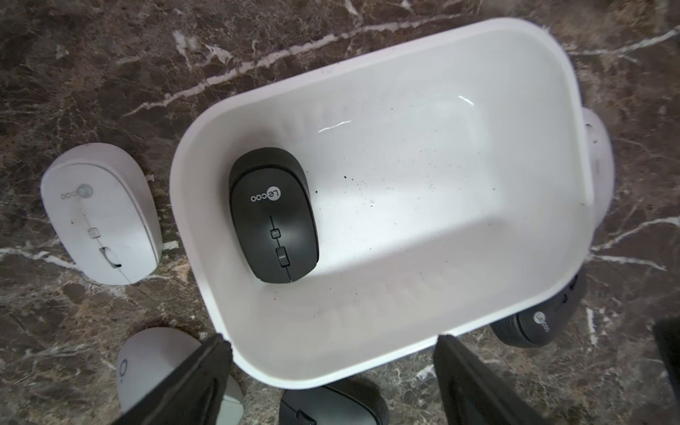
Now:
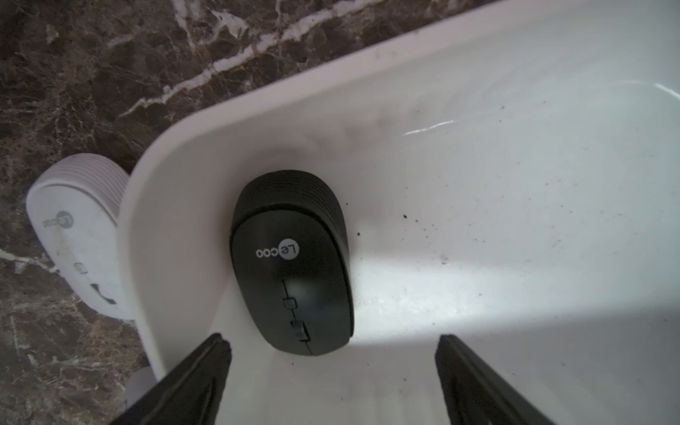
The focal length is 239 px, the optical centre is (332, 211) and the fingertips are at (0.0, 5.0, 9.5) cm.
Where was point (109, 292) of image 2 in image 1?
[117, 254]
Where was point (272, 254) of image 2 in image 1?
[262, 198]
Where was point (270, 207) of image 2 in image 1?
[259, 167]
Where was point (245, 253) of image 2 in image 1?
[242, 200]
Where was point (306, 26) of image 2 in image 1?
[273, 58]
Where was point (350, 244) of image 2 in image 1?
[312, 198]
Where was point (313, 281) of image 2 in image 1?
[291, 216]
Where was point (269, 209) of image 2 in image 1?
[258, 168]
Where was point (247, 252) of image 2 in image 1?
[243, 199]
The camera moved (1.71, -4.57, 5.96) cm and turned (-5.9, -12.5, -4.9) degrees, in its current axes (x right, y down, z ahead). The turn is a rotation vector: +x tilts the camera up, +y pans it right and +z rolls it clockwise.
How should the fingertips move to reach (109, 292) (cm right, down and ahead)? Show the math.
In image 1: (117, 254)
Lens distortion: small
With the camera's turn undone = (117, 254) rotated by (5.9, 12.5, 4.9) degrees = (197, 211)
Parallax in x = 197 - 109 = 88 px
Pixels from centre = 197 - 332 = -135 px
Depth = (focal length × move right - pixels from centre × move ahead) / parallax = (239 × 1.71 - (-135) × 5.96) / 88 = (408.69 - (-804.6)) / 88 = 1213.29 / 88 = 13.8 cm
Right of the camera ≈ -13.0 cm
Down from the camera ≈ 4.4 cm
From the fingertips = (right, down, depth) - fingertips = (-13.0, 4.4, 13.8) - (0.0, 5.0, 9.5) = (-13.0, -0.6, 4.3) cm
Between the fingers? no
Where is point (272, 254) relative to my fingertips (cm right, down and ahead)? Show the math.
In image 1: (262, 198)
Lens distortion: small
With the camera's turn undone = (262, 198) rotated by (5.9, 12.5, 4.9) degrees = (318, 170)
Parallax in y = 170 - 254 = -84 px
Pixels from centre = 170 - 211 = -41 px
Depth = (focal length × move down - pixels from centre × move ahead) / parallax = (239 × (-4.57) - (-41) × 5.96) / (-84) = (-1092.23 - (-244.36)) / (-84) = -847.87 / (-84) = 10.1 cm
Right of the camera = (x - centre x) × depth / focal length = (272 - 332) × 10.1 / 239 = -2.5 cm
Down from the camera = (y - centre y) × depth / focal length = (254 - 211) × 10.1 / 239 = 1.8 cm
From the fingertips = (right, down, depth) - fingertips = (-2.5, 1.8, 10.1) - (0.0, 5.0, 9.5) = (-2.5, -3.2, 0.6) cm
Between the fingers? no
